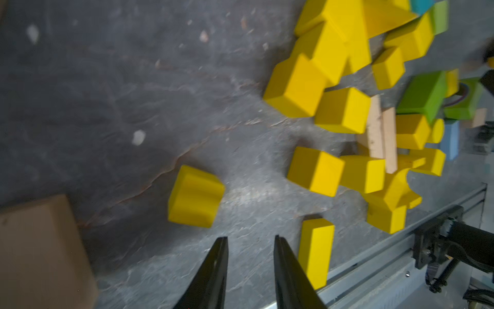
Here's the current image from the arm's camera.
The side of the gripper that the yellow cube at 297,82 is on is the right.
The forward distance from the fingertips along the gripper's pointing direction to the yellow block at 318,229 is 0.049 m.
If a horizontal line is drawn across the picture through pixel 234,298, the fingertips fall above it.
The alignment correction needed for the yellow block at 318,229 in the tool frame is 0.064 m to the right and 0.045 m down.
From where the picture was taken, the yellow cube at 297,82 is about 0.114 m away.
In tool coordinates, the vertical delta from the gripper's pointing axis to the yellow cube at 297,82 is 0.074 m up.
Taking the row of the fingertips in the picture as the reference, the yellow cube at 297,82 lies above it.
